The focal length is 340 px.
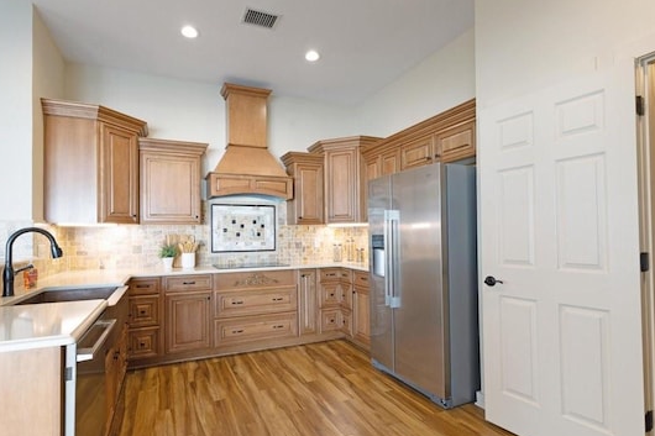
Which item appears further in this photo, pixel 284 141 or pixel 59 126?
pixel 284 141

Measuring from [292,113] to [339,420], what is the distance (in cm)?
363

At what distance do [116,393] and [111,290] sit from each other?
0.75m

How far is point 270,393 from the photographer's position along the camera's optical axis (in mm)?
2601

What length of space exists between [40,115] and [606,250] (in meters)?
3.95

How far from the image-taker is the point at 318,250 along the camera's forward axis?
15.1 ft

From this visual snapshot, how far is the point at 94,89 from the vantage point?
352 cm

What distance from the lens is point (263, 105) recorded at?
414 centimetres

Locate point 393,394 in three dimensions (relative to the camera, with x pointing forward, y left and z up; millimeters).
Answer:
(2649, -508, -1386)

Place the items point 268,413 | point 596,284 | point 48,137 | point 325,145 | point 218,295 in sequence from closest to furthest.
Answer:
point 596,284 < point 268,413 < point 48,137 < point 218,295 < point 325,145

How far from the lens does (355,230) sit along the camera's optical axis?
4.60 m

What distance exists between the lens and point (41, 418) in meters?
1.10

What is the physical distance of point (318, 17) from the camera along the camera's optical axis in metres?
2.94

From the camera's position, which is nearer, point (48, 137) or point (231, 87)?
point (48, 137)

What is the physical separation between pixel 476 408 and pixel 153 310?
2.84 metres

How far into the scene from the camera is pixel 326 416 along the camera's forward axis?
7.48 ft

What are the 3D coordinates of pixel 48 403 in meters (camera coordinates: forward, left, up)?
(1.11, 0.98, -0.65)

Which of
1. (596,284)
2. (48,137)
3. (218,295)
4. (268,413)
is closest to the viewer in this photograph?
(596,284)

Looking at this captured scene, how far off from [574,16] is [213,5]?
2433 mm

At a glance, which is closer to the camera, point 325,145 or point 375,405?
point 375,405

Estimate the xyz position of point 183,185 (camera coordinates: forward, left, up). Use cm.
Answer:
(356, 155, 34)

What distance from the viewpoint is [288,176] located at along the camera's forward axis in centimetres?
420

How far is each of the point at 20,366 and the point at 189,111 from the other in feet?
11.2
